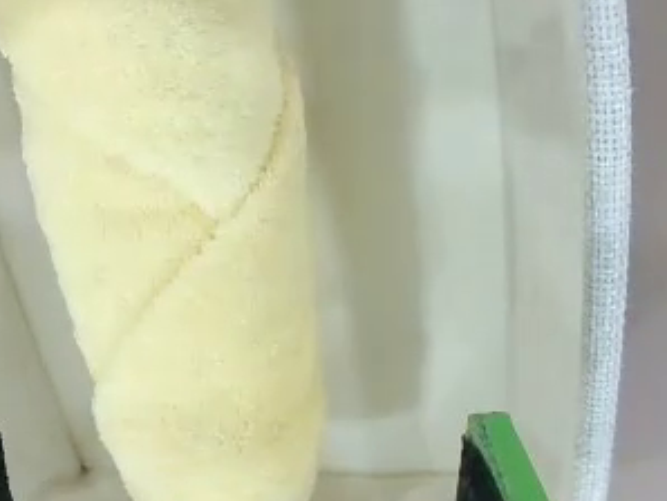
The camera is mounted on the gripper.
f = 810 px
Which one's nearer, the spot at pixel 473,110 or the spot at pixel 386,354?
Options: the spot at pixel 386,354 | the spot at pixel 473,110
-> the spot at pixel 473,110
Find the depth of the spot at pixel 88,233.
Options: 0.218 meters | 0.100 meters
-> 0.218 meters
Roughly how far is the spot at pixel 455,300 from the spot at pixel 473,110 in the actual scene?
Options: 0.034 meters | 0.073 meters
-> 0.073 meters
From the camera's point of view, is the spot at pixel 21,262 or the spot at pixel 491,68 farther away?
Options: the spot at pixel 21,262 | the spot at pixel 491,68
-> the spot at pixel 21,262
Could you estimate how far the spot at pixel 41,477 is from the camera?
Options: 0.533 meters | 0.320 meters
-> 0.320 meters
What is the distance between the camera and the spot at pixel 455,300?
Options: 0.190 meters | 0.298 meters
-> 0.298 meters
